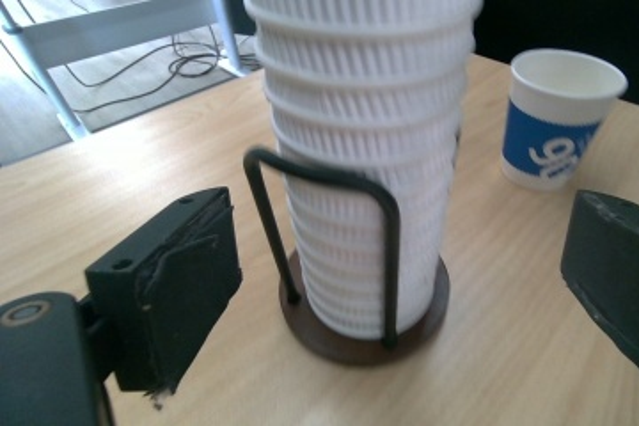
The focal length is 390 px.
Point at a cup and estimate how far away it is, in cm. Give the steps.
Location: (568, 84)
Edge pixels: (555, 189), (571, 52)
Span in the image = sqrt((571 - 555)^2 + (189 - 52)^2) = 138 px
Real span: about 10.9 cm
Distance from the camera = focal length * real span / span in the image = 390 * 10.9 / 138 = 30.8 cm
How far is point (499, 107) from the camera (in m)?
0.427
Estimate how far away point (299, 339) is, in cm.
22.6
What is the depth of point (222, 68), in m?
1.920
